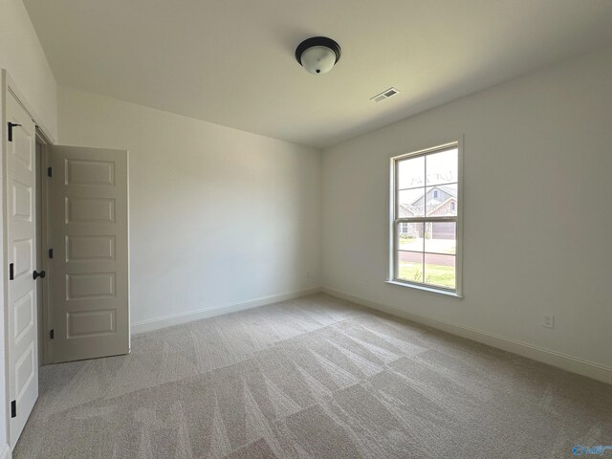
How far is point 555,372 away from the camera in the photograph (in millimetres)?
2197

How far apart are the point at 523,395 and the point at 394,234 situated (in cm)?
217

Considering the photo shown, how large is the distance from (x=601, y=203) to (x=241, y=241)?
391 centimetres

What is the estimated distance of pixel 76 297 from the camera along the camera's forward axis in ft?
7.92

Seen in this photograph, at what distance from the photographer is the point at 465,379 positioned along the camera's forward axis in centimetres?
210

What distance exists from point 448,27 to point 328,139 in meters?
2.50

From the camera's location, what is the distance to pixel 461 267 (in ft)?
9.56

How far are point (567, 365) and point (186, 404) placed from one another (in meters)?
3.22

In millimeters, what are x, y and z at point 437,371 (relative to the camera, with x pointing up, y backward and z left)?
(-1256, -2219, -1163)

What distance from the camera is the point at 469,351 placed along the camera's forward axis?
256 centimetres

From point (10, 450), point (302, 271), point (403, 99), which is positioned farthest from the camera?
point (302, 271)

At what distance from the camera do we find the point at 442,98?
2.87 m

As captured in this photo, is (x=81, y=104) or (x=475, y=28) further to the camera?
(x=81, y=104)

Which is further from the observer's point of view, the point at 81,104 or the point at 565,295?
the point at 81,104

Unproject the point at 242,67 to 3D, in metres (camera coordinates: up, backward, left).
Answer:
(1.51, -2.33, 0.59)

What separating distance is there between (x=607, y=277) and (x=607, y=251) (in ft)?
0.72

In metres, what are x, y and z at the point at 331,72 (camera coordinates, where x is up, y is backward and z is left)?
(1.50, -2.40, -0.24)

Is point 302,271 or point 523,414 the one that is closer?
point 523,414

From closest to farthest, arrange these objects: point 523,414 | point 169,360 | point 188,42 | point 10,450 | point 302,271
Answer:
point 10,450, point 523,414, point 188,42, point 169,360, point 302,271

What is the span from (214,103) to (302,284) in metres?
3.16

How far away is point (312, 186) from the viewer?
15.6 feet

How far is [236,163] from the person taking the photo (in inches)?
150

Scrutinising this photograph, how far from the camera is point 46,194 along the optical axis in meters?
2.31
